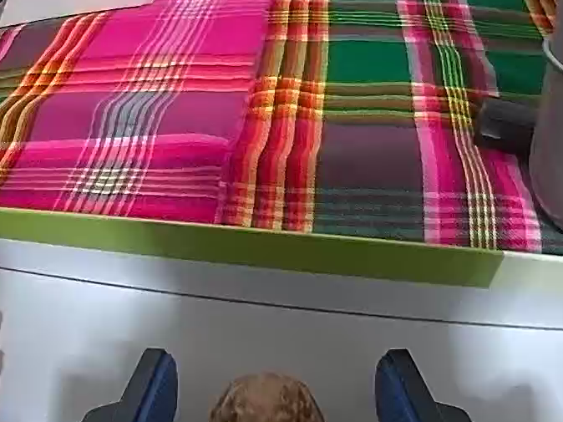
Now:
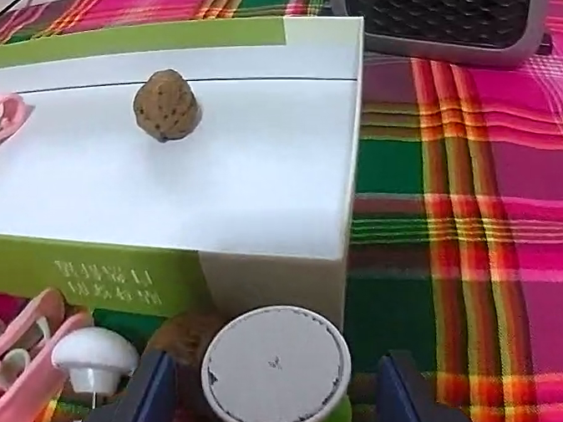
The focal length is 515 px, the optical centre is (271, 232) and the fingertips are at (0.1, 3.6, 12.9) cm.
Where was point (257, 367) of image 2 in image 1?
out of view
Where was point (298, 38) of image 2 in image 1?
[512, 284]
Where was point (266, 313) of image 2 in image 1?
out of view
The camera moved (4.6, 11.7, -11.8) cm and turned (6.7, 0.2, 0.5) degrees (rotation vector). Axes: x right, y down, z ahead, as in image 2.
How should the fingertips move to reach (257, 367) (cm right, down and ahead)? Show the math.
In image 1: out of view, so can't triangulate
Depth by eye ~ 11.2 cm
Right of the camera = (x - centre x) * depth / focal length = (257 - 271) * 11.2 / 515 = -0.3 cm
Down from the camera = (y - centre y) * depth / focal length = (367 - 232) * 11.2 / 515 = 2.9 cm
From the fingertips = (right, down, depth) - fingertips = (-0.3, 2.9, 11.2) - (0.1, 3.6, 12.9) = (-0.4, -0.7, -1.7) cm
Is that point where the fingertips would close? maybe
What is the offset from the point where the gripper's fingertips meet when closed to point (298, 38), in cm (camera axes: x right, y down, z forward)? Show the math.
In image 1: (512, 284)
Lens distortion: significant, but it mostly cancels in the depth
Corrected for the turn = (512, 284) rotated by (-6.7, -0.2, -0.5) degrees = (515, 344)
Disparity in y = 344 - 38 = 306 px
Pixels from centre = 344 - 232 = 112 px
Depth = (focal length * move down - pixels from centre * move ahead) / disparity = (515 * 11.7 - 112 * (-11.8)) / 306 = (6025.5 - (-1321.6)) / 306 = 7347.1 / 306 = 24.0 cm
Right of the camera ~ 1.3 cm
Down from the camera ~ -9.5 cm
From the fingertips = (right, down, depth) - fingertips = (1.3, -9.5, 24.0) - (0.1, 3.6, 12.9) = (1.2, -13.1, 11.1) cm
Is that point where the fingertips would close? no
